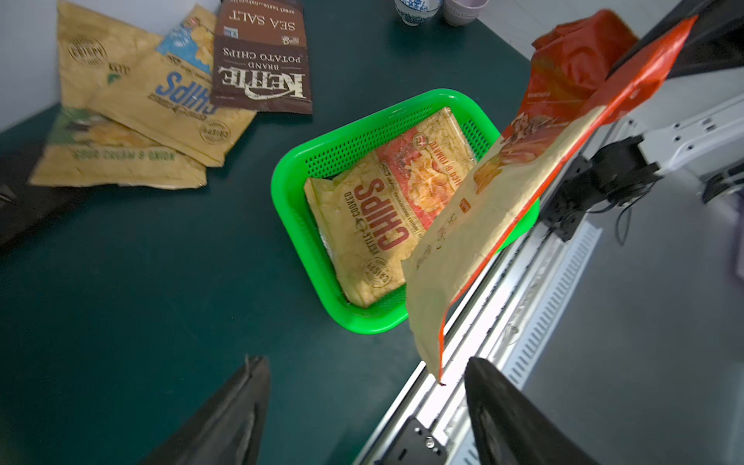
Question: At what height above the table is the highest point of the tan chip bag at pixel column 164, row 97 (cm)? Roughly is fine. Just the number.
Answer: 4

